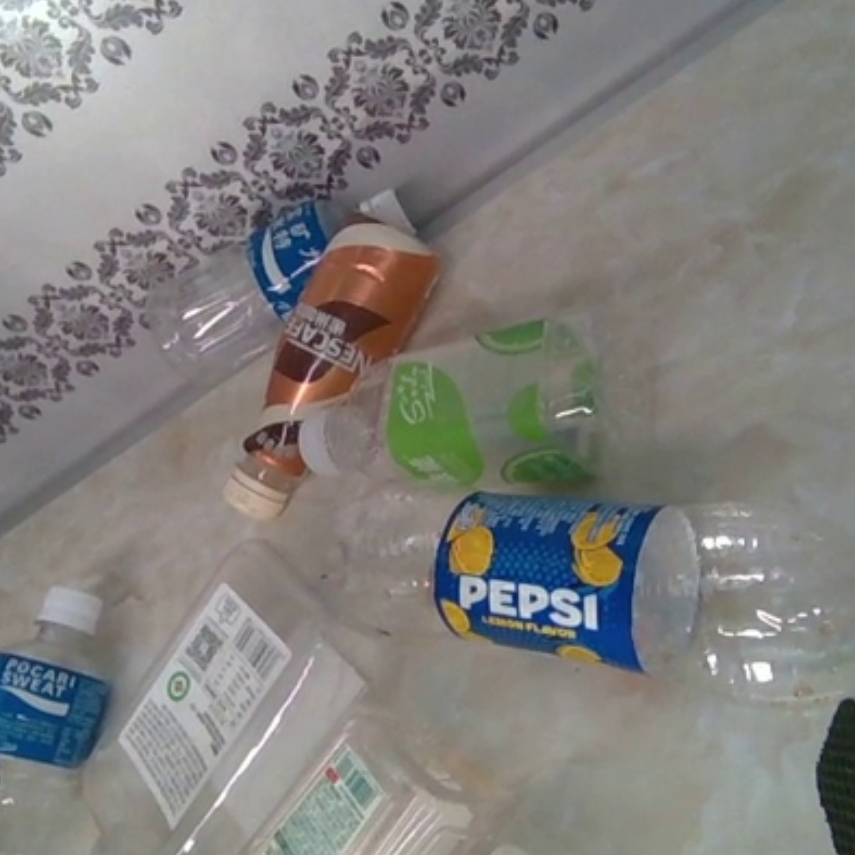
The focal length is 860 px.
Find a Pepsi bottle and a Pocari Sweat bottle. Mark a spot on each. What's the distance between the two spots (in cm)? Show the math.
Pepsi bottle: pixel (621, 589), depth ≈ 26.6 cm
Pocari Sweat bottle: pixel (35, 725), depth ≈ 42.3 cm
Gap in the image plane ≈ 27.1 cm
Depth gap = 42.3 - 26.6 = 15.7 cm
Straight-line distance = √(gap in the image plane² + depth gap²) = √(27.1² + 15.7²) = 31.3 cm
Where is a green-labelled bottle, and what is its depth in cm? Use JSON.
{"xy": [491, 411], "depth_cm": 33.3}
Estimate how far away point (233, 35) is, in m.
0.426
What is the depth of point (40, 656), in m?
0.440
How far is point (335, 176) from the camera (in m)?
0.498
